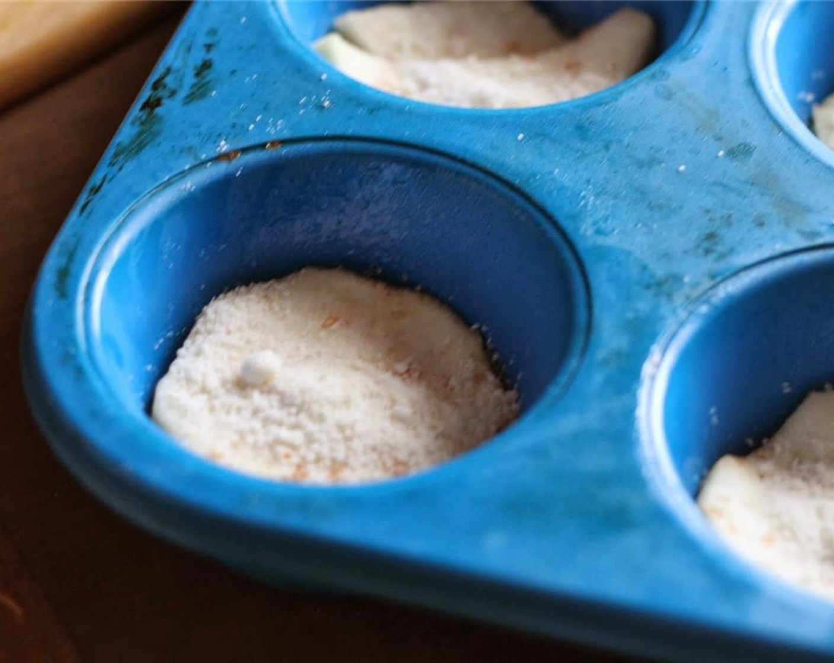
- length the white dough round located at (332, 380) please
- 5.3cm
